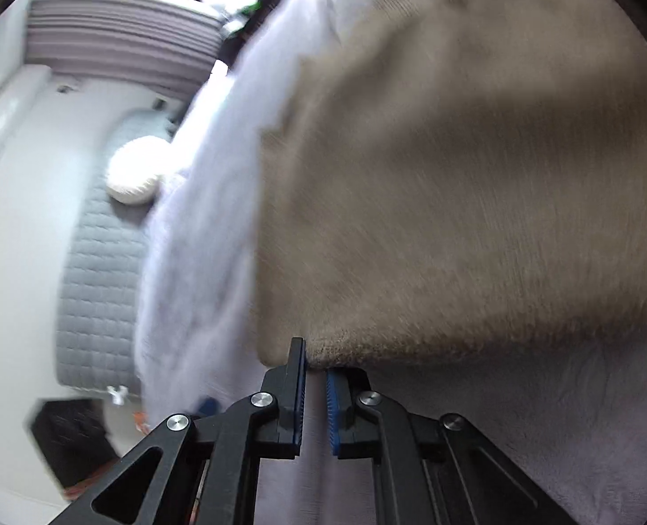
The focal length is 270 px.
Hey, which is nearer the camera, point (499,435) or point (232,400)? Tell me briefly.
It looks like point (499,435) is nearer.

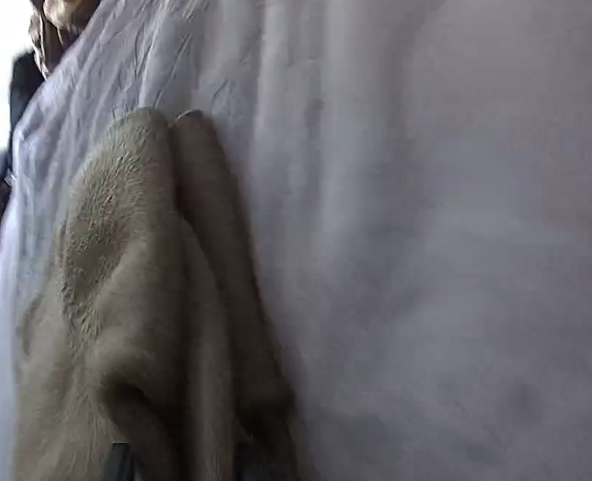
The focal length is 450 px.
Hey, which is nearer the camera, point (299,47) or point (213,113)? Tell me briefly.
It looks like point (299,47) is nearer.

